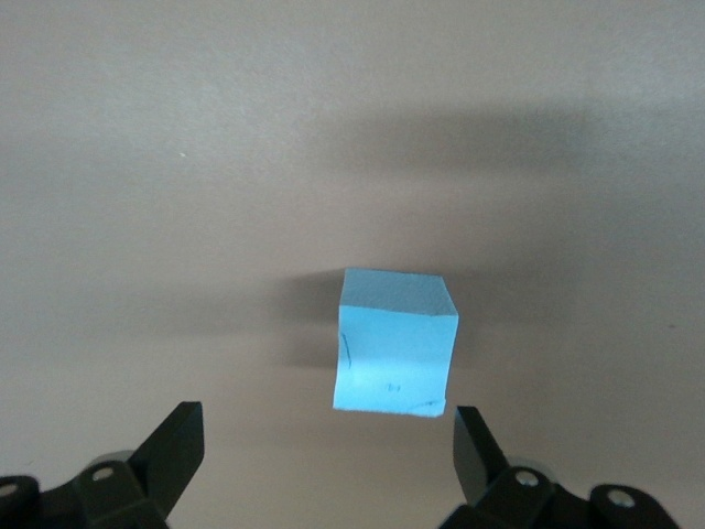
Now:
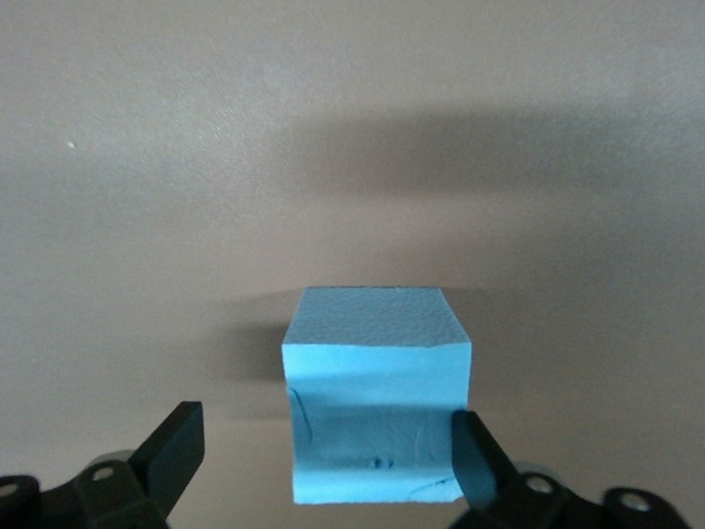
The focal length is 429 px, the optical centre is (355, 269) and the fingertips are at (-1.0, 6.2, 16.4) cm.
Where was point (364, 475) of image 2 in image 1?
[380, 394]
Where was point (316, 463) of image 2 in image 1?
[351, 384]
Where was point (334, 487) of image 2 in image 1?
[360, 400]
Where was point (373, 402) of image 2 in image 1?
[392, 348]
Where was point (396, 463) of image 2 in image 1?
[402, 388]
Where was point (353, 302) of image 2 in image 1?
[382, 281]
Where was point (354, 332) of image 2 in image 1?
[383, 302]
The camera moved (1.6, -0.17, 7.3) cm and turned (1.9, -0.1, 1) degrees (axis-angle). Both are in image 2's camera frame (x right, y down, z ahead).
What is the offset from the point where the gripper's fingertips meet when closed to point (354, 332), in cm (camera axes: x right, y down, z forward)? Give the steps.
In image 1: (383, 302)
Lens distortion: small
Without the rotation = (383, 302) rotated by (-1.9, 0.1, -1) degrees = (385, 316)
Parallax in x = 385 - 354 = 31 px
Pixels from centre = 385 - 355 = 30 px
Depth = (focal length × move right - pixels from centre × move ahead) / parallax = (429 × 1.6 - 30 × 7.3) / 31 = (686.4 - 219) / 31 = 467.4 / 31 = 15.1 cm
Right of the camera = (x - centre x) × depth / focal length = (354 - 355) × 15.1 / 429 = 0.0 cm
Down from the camera = (y - centre y) × depth / focal length = (332 - 269) × 15.1 / 429 = 2.2 cm
Offset = (right, down, depth) - fingertips = (0.0, 2.2, 15.1) - (-1.0, 6.2, 16.4) = (1.0, -4.0, -1.3) cm
Between the fingers? no
